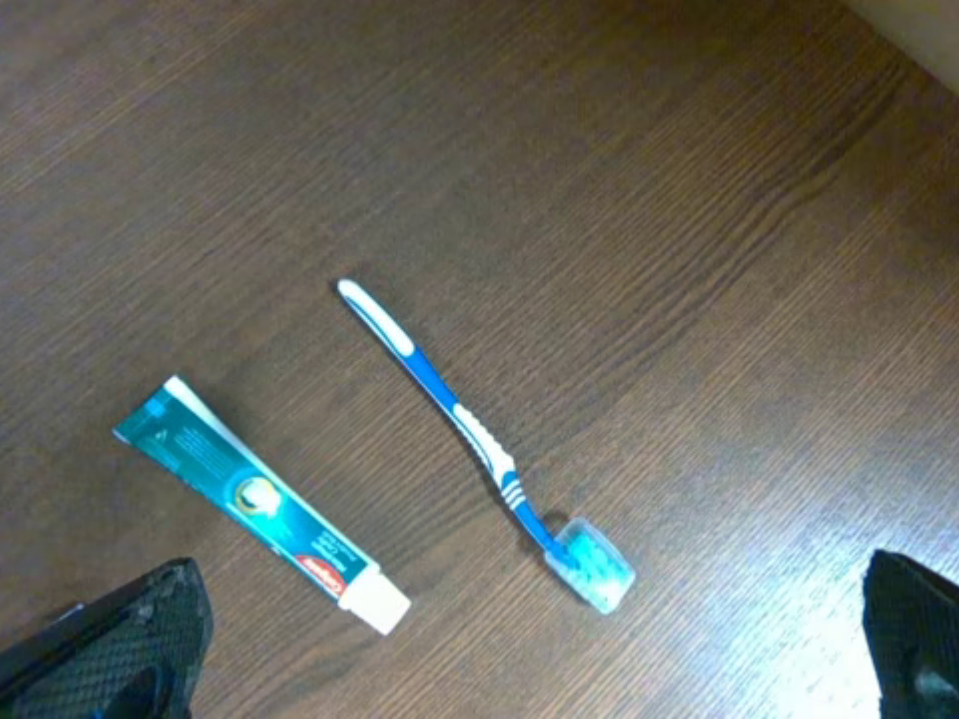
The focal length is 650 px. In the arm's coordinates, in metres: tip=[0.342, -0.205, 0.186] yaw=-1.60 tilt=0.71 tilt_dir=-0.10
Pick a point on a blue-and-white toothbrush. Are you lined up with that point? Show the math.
Blue-and-white toothbrush: pixel (584, 558)
Spot straight below the gripper: (492, 559)
Error right in the image ~ 0.039 m
Error up in the image ~ 0.001 m
Image right, in the arm's axes = (cos(yaw), sin(yaw)) = (cos(-1.60), sin(-1.60)) = (-0.029, -1.000)
Image up, in the arm's axes = (-sin(yaw), cos(yaw)) = (1.000, -0.029)
Move = error right * image right + error up * image up = 0.039 * (-0.029, -1.000) + 0.001 * (1.000, -0.029) = (0.000, -0.039) m
Goal = tip + move = (0.342, -0.205) + (0.000, -0.039) = (0.342, -0.244) m
Length of the move = sqrt(0.000**2 + (-0.039)**2) = 0.039 m
Lined up (within 0.02 m)? 0.039 >= 0.02, so no
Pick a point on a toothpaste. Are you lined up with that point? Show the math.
Toothpaste: pixel (174, 428)
Spot straight below the gripper: (492, 559)
Error right in the image ~ -0.139 m
Error up in the image ~ 0.053 m
Image right, in the arm's axes = (cos(yaw), sin(yaw)) = (cos(-1.60), sin(-1.60)) = (-0.029, -1.000)
Image up, in the arm's axes = (-sin(yaw), cos(yaw)) = (1.000, -0.029)
Move = error right * image right + error up * image up = -0.139 * (-0.029, -1.000) + 0.053 * (1.000, -0.029) = (0.057, 0.137) m
Goal = tip + move = (0.342, -0.205) + (0.057, 0.137) = (0.399, -0.068) m
Length of the move = sqrt(0.057**2 + 0.137**2) = 0.148 m
Lined up (within 0.02 m)? 0.148 >= 0.02, so no
